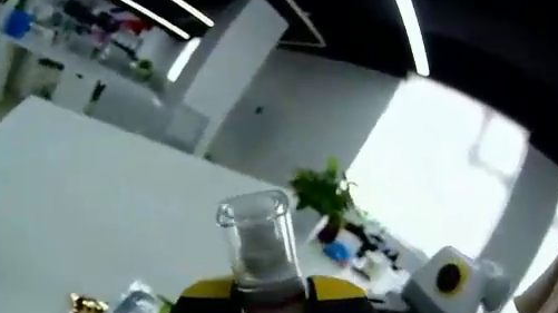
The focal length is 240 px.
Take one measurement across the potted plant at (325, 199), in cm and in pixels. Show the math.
Physical size ≈ 32.2 cm
Edges: (307, 170), (342, 224)
Apparent size = sqrt((342 - 307)^2 + (224 - 170)^2) = 64 px
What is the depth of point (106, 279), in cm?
30.1
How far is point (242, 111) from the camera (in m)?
3.574
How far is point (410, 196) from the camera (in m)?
2.052
